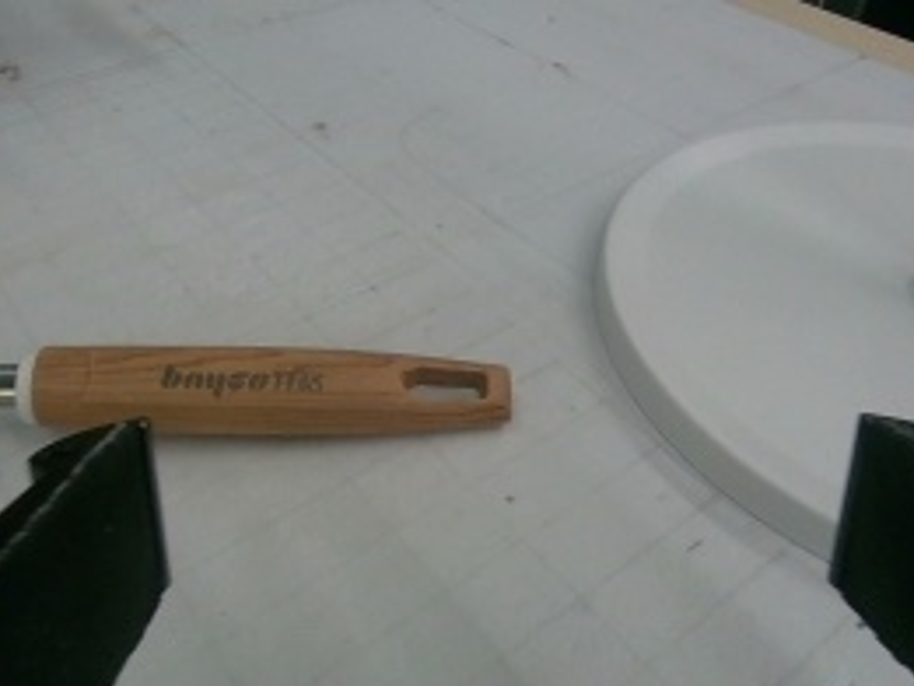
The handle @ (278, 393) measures two centimetres across.
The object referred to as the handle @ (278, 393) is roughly twelve centimetres long.
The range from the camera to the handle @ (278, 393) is nineteen centimetres.
